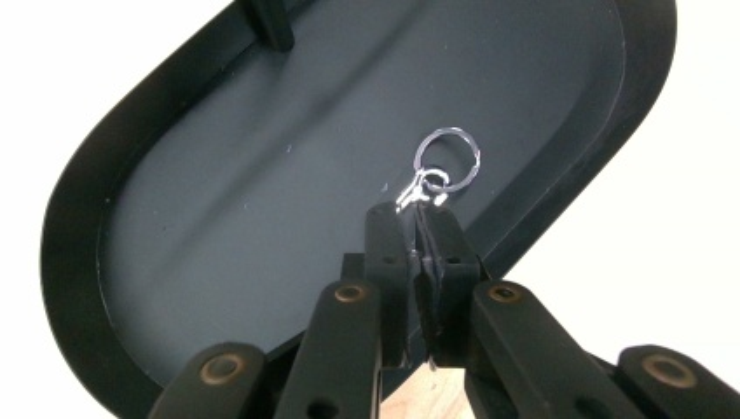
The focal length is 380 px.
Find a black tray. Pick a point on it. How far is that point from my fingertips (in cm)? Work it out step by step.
Where the fingertips would meet: pixel (404, 231), depth ≈ 11.2 cm
Black tray: pixel (227, 175), depth ≈ 17.6 cm
Forward = object depth − fingertip depth = 17.6 − 11.2 = 6.4 cm
Right of the fingertips ≈ -7.6 cm
Down from the fingertips ≈ -2.2 cm
Distance = √(forward² + right² + down²) = √(6.4² + (-7.6)² + (-2.2)²) = 10.2 cm
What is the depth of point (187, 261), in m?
0.171
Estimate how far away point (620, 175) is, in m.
0.187
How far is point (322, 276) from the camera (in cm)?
17.3
